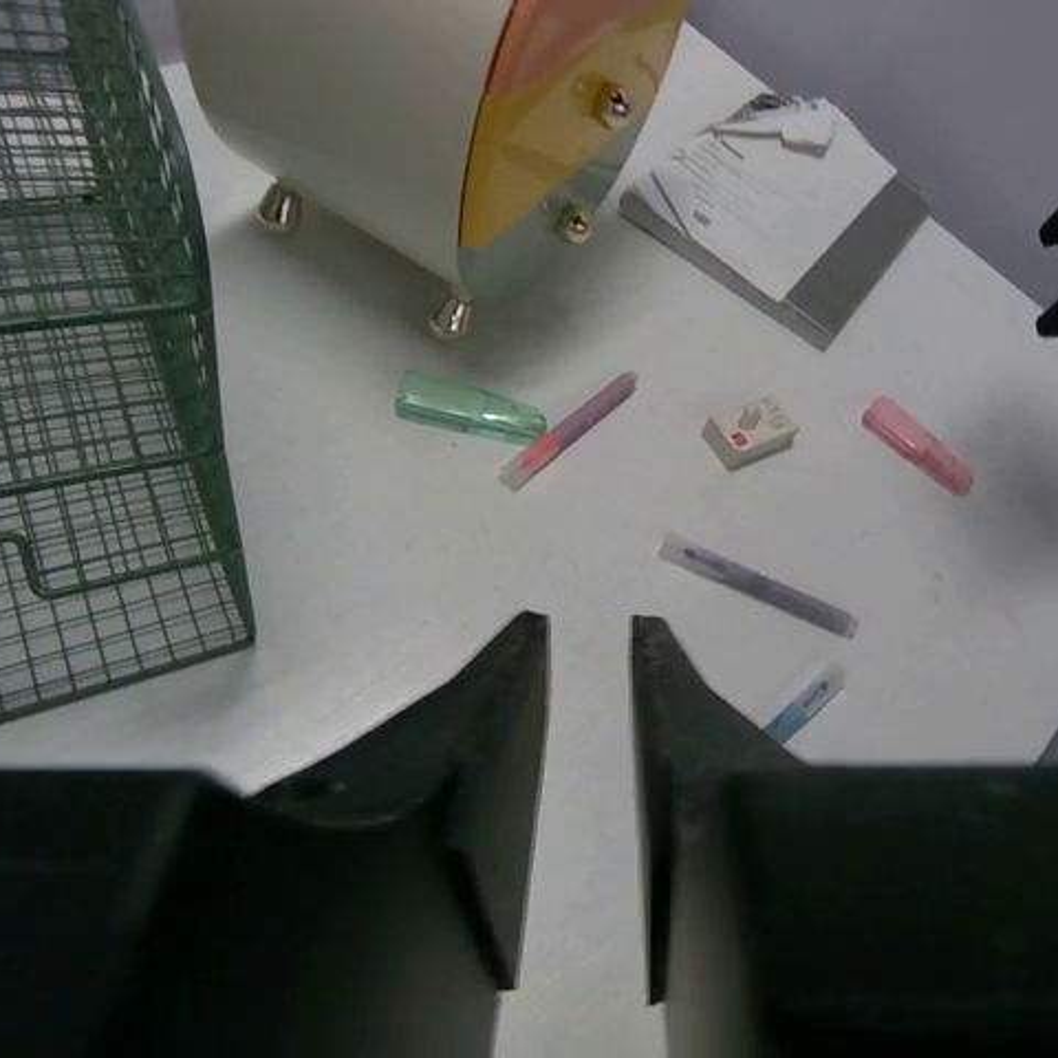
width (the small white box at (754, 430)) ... 3.3 cm
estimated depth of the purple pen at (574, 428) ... 50.6 cm
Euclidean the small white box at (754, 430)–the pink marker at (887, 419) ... 11.2 cm
